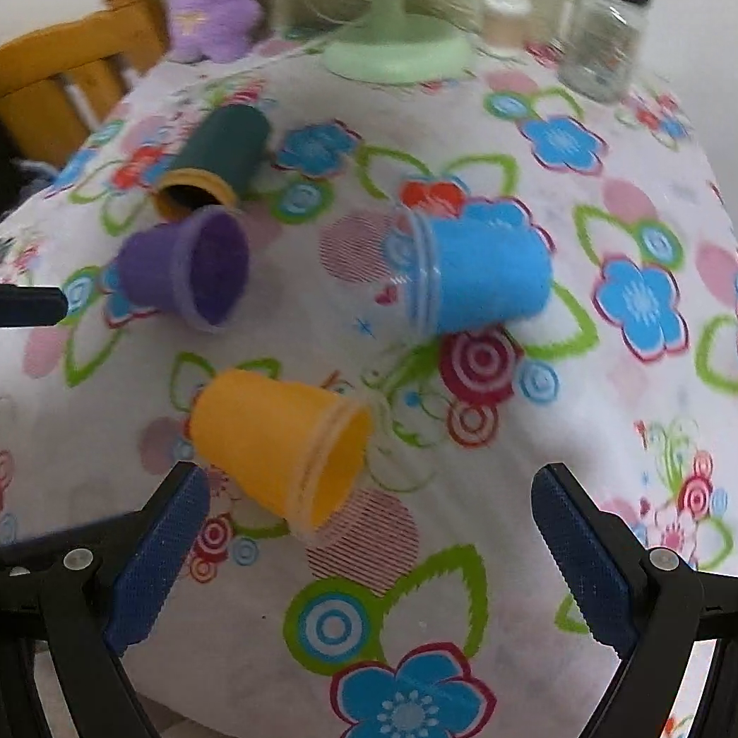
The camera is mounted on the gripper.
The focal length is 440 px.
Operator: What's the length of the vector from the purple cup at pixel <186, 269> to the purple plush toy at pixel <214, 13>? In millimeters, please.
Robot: Around 411 millimeters.
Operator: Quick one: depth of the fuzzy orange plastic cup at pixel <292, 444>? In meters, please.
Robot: Around 0.169 meters.
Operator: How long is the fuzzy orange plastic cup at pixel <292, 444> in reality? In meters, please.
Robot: Around 0.087 meters.
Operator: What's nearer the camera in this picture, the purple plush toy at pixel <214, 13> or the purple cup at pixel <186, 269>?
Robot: The purple cup.
